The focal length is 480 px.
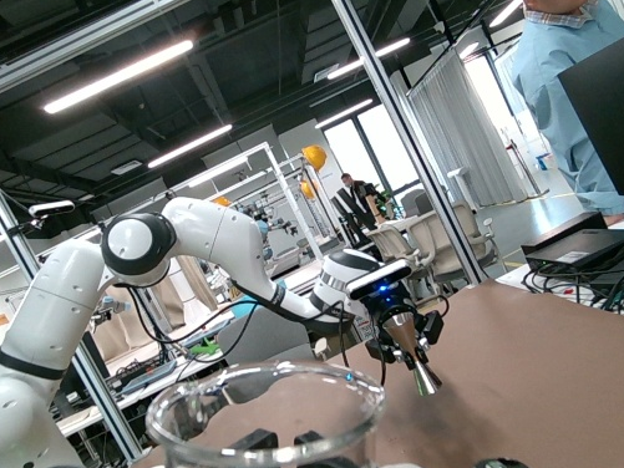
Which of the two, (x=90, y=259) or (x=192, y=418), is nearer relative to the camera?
(x=192, y=418)

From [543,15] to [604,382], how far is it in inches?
44.59

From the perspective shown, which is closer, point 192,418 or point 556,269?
point 192,418

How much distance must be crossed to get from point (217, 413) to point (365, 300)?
0.698m

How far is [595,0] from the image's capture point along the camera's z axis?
4.629 ft

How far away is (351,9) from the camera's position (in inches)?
55.79

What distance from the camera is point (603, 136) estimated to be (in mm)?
1030

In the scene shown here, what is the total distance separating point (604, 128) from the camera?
101.2cm

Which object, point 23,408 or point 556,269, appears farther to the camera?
point 556,269

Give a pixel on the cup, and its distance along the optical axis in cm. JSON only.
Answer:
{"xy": [272, 451], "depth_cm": 9.6}

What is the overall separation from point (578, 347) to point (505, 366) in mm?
128

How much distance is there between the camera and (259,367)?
0.461 feet

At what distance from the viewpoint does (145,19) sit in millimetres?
1397

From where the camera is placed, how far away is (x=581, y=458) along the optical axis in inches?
21.85

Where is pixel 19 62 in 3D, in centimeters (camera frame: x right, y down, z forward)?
(-81.0, -47.3, 136.8)

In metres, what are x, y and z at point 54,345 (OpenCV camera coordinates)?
(-0.419, 0.182, 0.778)

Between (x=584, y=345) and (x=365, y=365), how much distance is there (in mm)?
553

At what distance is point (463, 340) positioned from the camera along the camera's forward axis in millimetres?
1068
